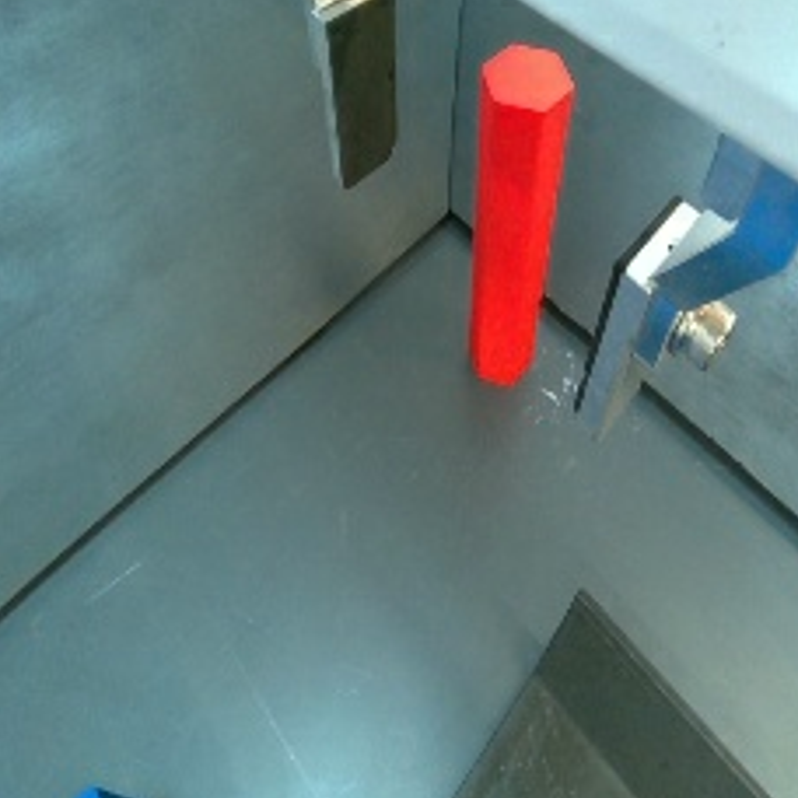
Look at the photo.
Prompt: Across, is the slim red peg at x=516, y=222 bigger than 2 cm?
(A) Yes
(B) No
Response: A

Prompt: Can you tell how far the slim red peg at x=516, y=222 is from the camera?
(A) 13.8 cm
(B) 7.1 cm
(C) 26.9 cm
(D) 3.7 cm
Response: C

